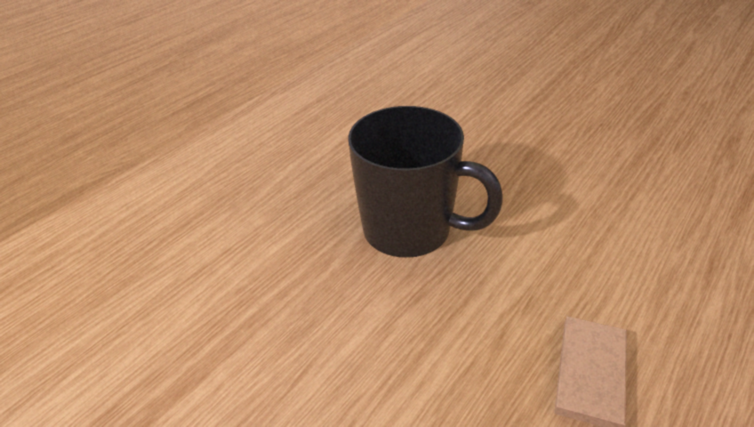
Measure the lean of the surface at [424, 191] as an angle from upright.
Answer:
3°
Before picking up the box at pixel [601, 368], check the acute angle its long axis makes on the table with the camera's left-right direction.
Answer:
71°
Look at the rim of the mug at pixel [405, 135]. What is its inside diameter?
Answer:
2.9 inches
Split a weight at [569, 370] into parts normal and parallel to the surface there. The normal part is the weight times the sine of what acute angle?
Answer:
90°
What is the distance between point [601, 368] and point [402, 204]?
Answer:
6.0 inches
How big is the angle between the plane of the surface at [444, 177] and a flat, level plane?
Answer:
87°
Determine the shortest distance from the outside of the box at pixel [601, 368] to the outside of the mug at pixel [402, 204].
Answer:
3.0 inches
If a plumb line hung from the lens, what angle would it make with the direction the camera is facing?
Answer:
49°
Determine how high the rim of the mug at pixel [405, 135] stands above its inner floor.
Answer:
3.1 inches
